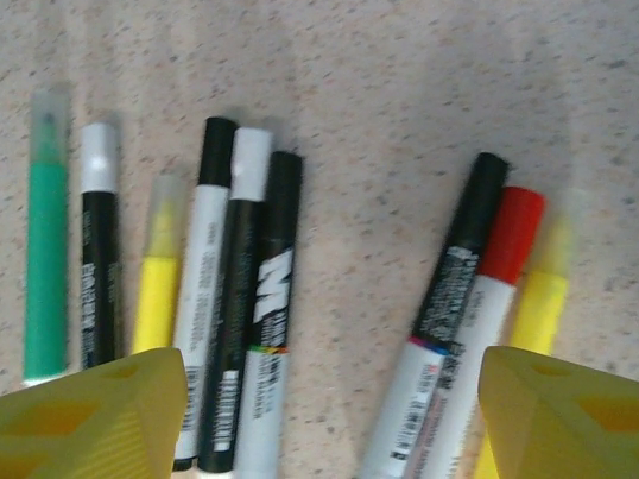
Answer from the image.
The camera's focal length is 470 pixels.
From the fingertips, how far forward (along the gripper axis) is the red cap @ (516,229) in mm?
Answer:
89 mm
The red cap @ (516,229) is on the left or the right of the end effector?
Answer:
Right
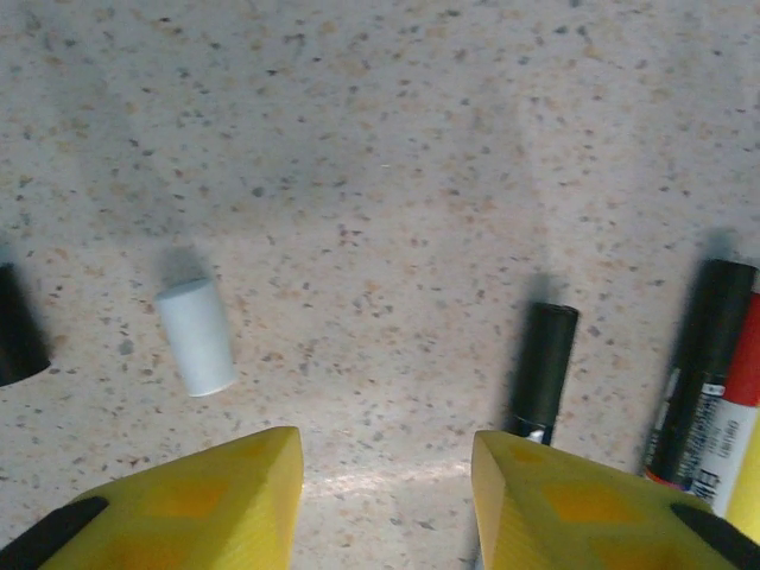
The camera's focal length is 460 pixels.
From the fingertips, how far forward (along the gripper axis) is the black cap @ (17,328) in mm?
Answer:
37 mm
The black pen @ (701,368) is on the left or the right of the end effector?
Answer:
Right
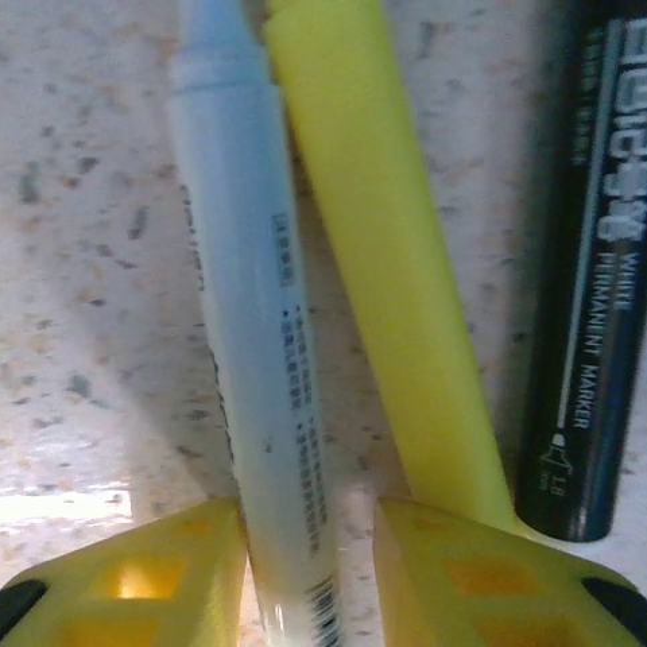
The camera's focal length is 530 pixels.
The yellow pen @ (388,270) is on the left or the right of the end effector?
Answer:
Right
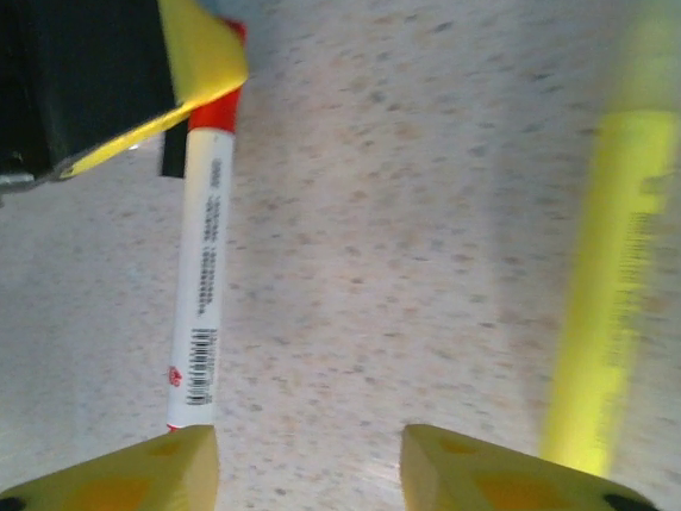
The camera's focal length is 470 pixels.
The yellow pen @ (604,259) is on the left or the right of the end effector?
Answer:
Right
